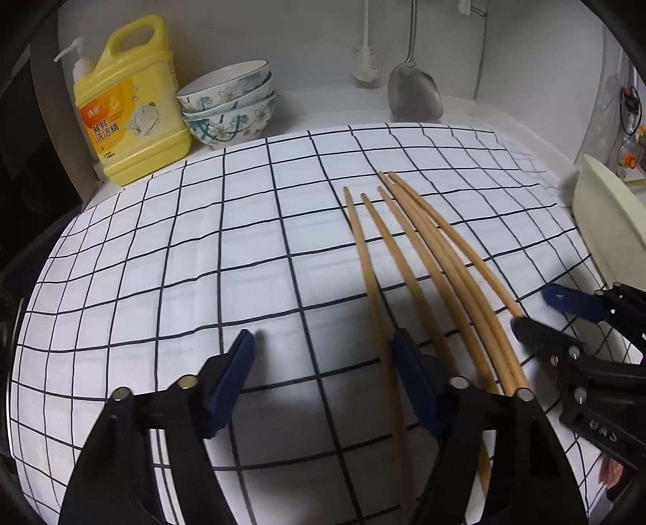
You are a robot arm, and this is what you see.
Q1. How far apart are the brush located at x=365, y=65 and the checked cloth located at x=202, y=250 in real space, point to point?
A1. 35.2 cm

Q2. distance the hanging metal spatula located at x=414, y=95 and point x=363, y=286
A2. 29.4 cm

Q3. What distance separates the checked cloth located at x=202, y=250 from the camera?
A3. 16.2 cm

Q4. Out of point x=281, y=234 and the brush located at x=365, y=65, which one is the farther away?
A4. The brush located at x=365, y=65

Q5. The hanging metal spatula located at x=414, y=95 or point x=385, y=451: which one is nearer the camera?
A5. Point x=385, y=451

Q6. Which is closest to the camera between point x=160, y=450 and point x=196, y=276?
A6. Point x=160, y=450

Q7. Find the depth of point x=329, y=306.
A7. 13.5 cm

